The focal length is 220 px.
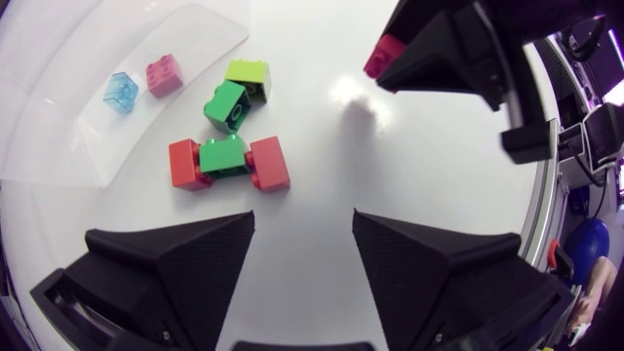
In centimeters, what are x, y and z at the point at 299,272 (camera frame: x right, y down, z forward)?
(-0.2, 8.6, 15.2)

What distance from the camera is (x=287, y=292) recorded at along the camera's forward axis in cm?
14.8

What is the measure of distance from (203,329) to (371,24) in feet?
0.962

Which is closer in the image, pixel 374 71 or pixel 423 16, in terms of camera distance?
pixel 423 16

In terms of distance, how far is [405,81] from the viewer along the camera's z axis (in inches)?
4.25

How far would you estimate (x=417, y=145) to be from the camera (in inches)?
7.12

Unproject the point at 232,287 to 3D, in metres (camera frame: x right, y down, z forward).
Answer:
(-0.030, 0.055, 0.080)

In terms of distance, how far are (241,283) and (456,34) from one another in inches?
8.00

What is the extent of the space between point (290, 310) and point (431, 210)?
0.477 feet

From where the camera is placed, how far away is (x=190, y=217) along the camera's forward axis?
158mm

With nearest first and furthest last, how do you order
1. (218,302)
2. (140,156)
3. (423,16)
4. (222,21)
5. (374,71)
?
(218,302) < (423,16) < (374,71) < (140,156) < (222,21)

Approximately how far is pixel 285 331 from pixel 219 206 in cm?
11.6

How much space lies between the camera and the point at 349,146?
178 mm

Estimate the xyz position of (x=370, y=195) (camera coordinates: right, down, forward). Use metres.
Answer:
(0.054, 0.029, 0.169)

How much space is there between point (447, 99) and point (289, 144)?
17.6 cm

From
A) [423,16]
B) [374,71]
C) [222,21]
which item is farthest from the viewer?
[222,21]

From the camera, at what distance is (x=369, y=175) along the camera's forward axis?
0.566 feet

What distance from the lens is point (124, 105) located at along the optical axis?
0.164 metres

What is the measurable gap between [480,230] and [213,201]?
0.836ft

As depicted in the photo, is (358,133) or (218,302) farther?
(358,133)

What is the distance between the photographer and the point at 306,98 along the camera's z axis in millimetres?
186

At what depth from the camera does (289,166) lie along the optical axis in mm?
172
